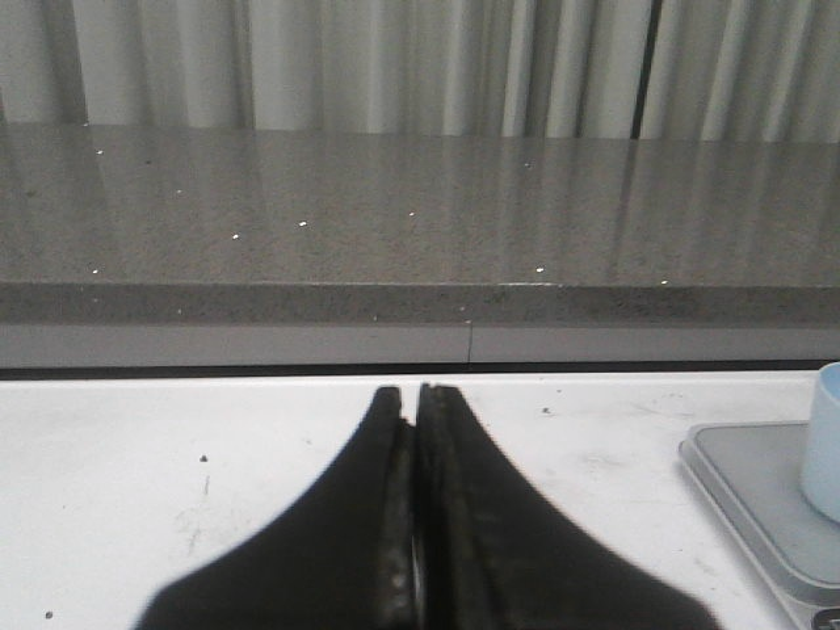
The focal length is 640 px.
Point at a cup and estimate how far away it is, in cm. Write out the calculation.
Pixel: (820, 466)
Endpoints: (820, 370), (820, 511)
Size in pixels = 511 - 370 = 141 px
Actual size ≈ 8.8 cm
Depth = focal length * actual size / size in pixels = 640 * 8.8 / 141 = 39.9 cm
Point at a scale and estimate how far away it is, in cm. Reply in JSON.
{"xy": [742, 465], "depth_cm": 44.7}
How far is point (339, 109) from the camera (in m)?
1.177
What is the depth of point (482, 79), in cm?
115.8
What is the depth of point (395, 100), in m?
1.160
